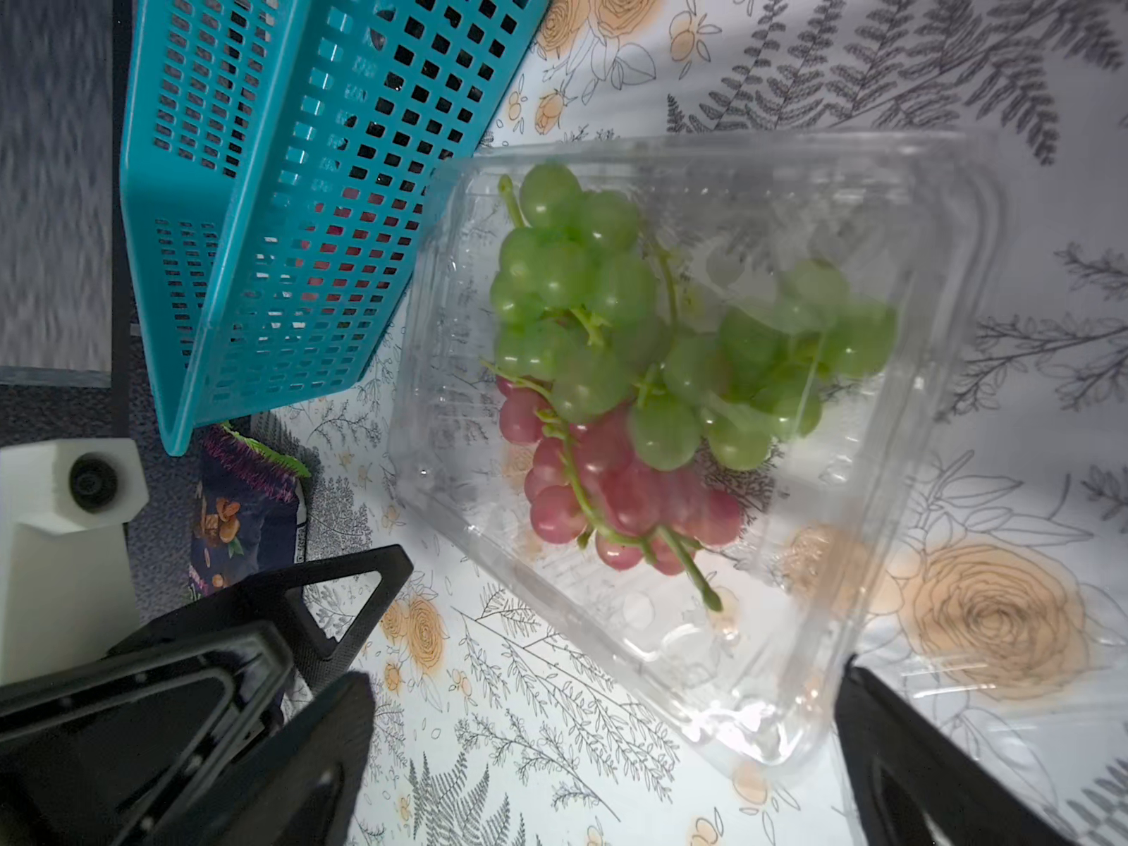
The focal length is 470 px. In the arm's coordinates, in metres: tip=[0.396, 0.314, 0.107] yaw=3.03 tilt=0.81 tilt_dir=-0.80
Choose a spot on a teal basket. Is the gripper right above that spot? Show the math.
Teal basket: at (298, 107)
Where the gripper would land: (766, 585)
Offset right in the picture ~ -0.149 m
Offset up in the picture ~ 0.168 m
Picture right, in the arm's axes = (cos(yaw), sin(yaw)) = (cos(3.03), sin(3.03)) = (-0.994, 0.111)
Picture up, in the arm's axes = (-sin(yaw), cos(yaw)) = (-0.111, -0.994)
Move = offset right * picture right + offset up * picture up = -0.149 * (-0.994, 0.111) + 0.168 * (-0.111, -0.994) = (0.129, -0.184) m
New position = tip + move = (0.396, 0.314) + (0.129, -0.184) = (0.525, 0.130) m
Length of the move = sqrt(0.129**2 + (-0.184)**2) = 0.225 m
Lined up (within 0.02 m)? 0.225 >= 0.02, so no
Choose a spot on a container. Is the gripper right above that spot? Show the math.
Container: at (885, 204)
Where the gripper would land: (766, 585)
Offset right in the picture ~ 0.037 m
Offset up in the picture ~ 0.115 m
Picture right, in the arm's axes = (cos(yaw), sin(yaw)) = (cos(3.03), sin(3.03)) = (-0.994, 0.111)
Picture up, in the arm's axes = (-sin(yaw), cos(yaw)) = (-0.111, -0.994)
Move = offset right * picture right + offset up * picture up = 0.037 * (-0.994, 0.111) + 0.115 * (-0.111, -0.994) = (-0.050, -0.110) m
New position = tip + move = (0.396, 0.314) + (-0.050, -0.110) = (0.346, 0.204) m
Length of the move = sqrt((-0.050)**2 + (-0.110)**2) = 0.121 m
Lined up (within 0.02 m)? 0.121 >= 0.02, so no
